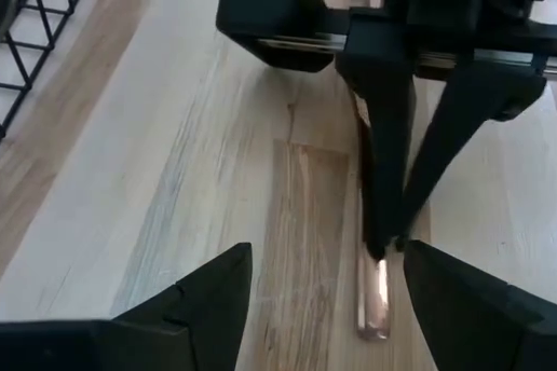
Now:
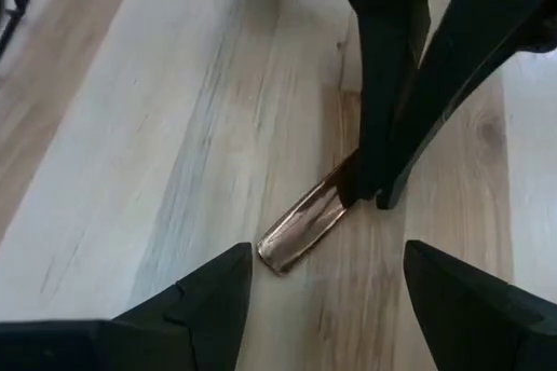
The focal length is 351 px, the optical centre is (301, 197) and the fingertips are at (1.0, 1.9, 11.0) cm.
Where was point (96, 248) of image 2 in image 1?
[81, 279]
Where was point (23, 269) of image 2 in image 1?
[20, 296]
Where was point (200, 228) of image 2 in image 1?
[168, 259]
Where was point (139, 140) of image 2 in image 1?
[121, 189]
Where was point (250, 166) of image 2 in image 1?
[212, 207]
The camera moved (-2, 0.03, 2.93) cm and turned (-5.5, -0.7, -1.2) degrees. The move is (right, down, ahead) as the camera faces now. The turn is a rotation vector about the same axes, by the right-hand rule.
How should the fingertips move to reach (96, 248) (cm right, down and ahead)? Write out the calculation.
Same point in image 1: (81, 279)
Lens distortion: small
Without the rotation = (81, 279) rotated by (5.5, 0.7, 1.2) degrees = (89, 239)
Shift in y = 239 - 248 = -9 px, too small to triangulate
Depth by eye: about 11.5 cm
Right of the camera = (x - centre x) * depth / focal length = (96 - 301) * 11.5 / 351 = -6.7 cm
Down from the camera = (y - centre y) * depth / focal length = (248 - 197) * 11.5 / 351 = 1.7 cm
Offset = (right, down, depth) - fingertips = (-6.7, 1.7, 11.5) - (1.0, 1.9, 11.0) = (-7.7, -0.2, 0.5) cm
Would the fingertips close on that exact spot? no
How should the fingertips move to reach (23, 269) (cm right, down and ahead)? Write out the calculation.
Same point in image 1: (20, 296)
Lens distortion: small
Without the rotation = (20, 296) rotated by (5.5, 0.7, 1.2) degrees = (31, 254)
Shift in y = 254 - 269 = -15 px
Pixels from centre = 254 - 197 = 57 px
Depth = (focal length * move down - pixels from centre * move ahead) / shift = (351 * 0.03 - 57 * 2.93) / (-15) = (10.53 - 167.01) / (-15) = -156.48 / (-15) = 10.4 cm
Right of the camera: about -8.4 cm
Down from the camera: about 2.1 cm
Offset = (right, down, depth) - fingertips = (-8.4, 2.1, 10.4) - (1.0, 1.9, 11.0) = (-9.4, 0.2, -0.6) cm
Would the fingertips close on that exact spot? no
